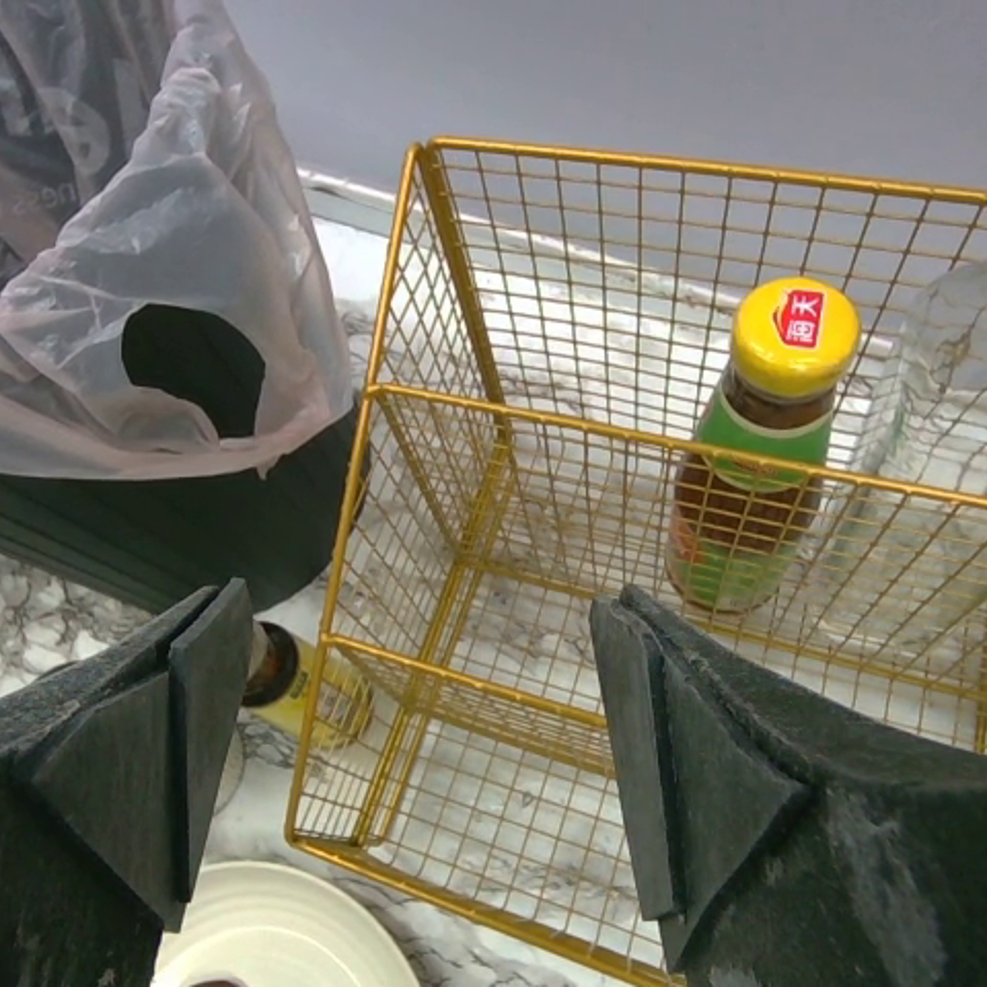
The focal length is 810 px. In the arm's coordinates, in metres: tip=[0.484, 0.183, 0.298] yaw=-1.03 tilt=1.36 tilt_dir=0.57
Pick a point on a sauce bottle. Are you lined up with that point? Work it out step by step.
Sauce bottle: pixel (741, 515)
Going straight down, the gripper lands at: (555, 801)
Gap right in the picture: about 0.083 m
Gap up in the picture: about 0.073 m
Picture right, in the arm's axes = (cos(yaw), sin(yaw)) = (cos(-1.03), sin(-1.03)) = (0.515, -0.857)
Picture up, in the arm's axes = (-sin(yaw), cos(yaw)) = (0.857, 0.515)
Move = gap right * picture right + gap up * picture up = 0.083 * (0.515, -0.857) + 0.073 * (0.857, 0.515) = (0.105, -0.034) m
New position = tip + move = (0.484, 0.183) + (0.105, -0.034) = (0.589, 0.149) m
Distance to move = sqrt(0.105^2 + (-0.034)^2) = 0.110 m
Lined up (within 0.02 m)? 0.110 >= 0.02, so no
